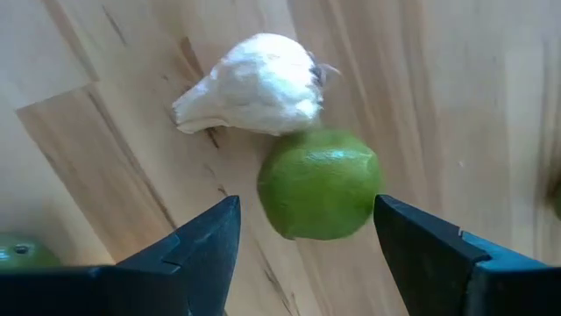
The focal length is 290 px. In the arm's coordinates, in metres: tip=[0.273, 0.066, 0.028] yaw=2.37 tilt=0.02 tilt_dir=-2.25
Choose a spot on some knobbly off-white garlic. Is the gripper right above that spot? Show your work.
Knobbly off-white garlic: pixel (250, 84)
Where the gripper would land: (313, 207)
Gap right in the image ~ -0.023 m
Gap up in the image ~ 0.045 m
Image right, in the arm's axes = (cos(yaw), sin(yaw)) = (cos(2.37), sin(2.37)) = (-0.717, 0.697)
Image up, in the arm's axes = (-sin(yaw), cos(yaw)) = (-0.697, -0.717)
Move = gap right * image right + gap up * image up = -0.023 * (-0.717, 0.697) + 0.045 * (-0.697, -0.717) = (-0.015, -0.048) m
Goal = tip + move = (0.273, 0.066) + (-0.015, -0.048) = (0.258, 0.018) m
Distance to move = sqrt((-0.015)**2 + (-0.048)**2) = 0.050 m
Lined up (within 0.02 m)? 0.050 >= 0.02, so no
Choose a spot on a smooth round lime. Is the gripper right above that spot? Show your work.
Smooth round lime: pixel (320, 183)
Where the gripper would land: (313, 207)
Gap right in the image ~ 0.002 m
Gap up in the image ~ 0.009 m
Image right, in the arm's axes = (cos(yaw), sin(yaw)) = (cos(2.37), sin(2.37)) = (-0.717, 0.697)
Image up, in the arm's axes = (-sin(yaw), cos(yaw)) = (-0.697, -0.717)
Move = gap right * image right + gap up * image up = 0.002 * (-0.717, 0.697) + 0.009 * (-0.697, -0.717) = (-0.008, -0.005) m
Goal = tip + move = (0.273, 0.066) + (-0.008, -0.005) = (0.265, 0.061) m
Distance to move = sqrt((-0.008)**2 + (-0.005)**2) = 0.009 m
Lined up (within 0.02 m)? 0.009 < 0.02, so yes
